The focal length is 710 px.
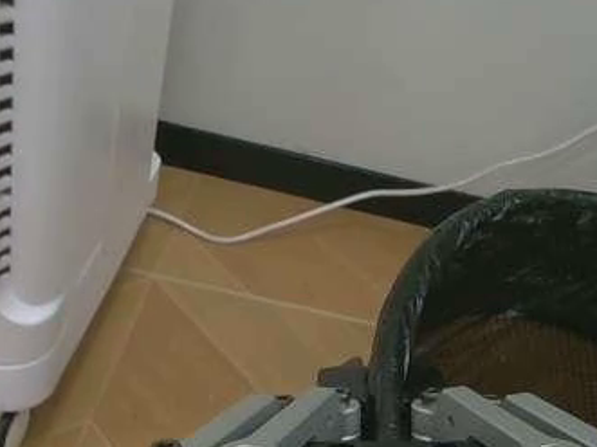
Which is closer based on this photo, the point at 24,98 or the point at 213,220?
the point at 24,98

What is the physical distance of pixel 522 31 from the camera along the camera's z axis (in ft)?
2.670

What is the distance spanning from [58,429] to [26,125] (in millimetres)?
272

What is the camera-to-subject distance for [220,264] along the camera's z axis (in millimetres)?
786

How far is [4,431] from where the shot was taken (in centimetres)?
50.0

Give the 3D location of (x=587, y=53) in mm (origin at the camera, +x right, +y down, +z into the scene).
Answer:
(343, -202, 818)

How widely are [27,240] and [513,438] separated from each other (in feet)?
1.181

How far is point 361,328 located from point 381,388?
55.7 centimetres

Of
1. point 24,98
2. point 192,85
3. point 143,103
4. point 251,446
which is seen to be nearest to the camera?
point 251,446

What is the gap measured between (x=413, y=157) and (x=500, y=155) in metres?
0.111

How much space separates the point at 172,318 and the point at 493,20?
0.493m

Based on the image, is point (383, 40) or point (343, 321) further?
point (383, 40)

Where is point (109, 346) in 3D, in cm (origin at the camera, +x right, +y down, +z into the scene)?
(-16.8, 11.1, 64.6)

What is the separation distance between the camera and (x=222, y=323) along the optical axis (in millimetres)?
707

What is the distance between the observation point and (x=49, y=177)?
42.1 cm

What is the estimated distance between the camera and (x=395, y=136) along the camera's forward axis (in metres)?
0.899

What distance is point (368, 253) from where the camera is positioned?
2.858 feet

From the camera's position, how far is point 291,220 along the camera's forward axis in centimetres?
86.6

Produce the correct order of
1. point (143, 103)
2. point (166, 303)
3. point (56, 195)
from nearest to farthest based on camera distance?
point (56, 195), point (143, 103), point (166, 303)

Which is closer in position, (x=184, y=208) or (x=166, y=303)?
(x=166, y=303)

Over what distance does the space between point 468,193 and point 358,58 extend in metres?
0.233

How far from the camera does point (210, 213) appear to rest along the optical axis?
870 mm

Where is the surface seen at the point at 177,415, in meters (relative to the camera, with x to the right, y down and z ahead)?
(-0.099, 0.159, 0.596)
